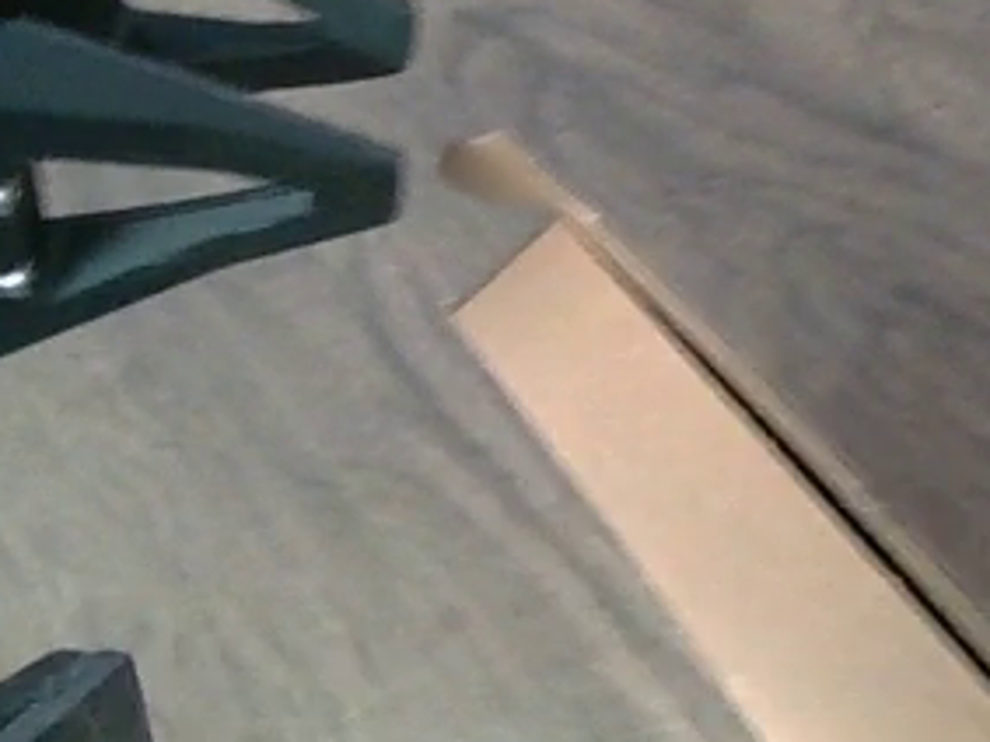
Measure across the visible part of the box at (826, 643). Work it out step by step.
Real size ≈ 3.1 cm
Endpoints: (741, 712), (902, 582)
Size in the image = √((902 − 741)² + (712 − 582)²) = 207 px
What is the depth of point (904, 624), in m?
0.202
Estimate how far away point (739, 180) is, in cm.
42.2
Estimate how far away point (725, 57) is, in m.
0.451
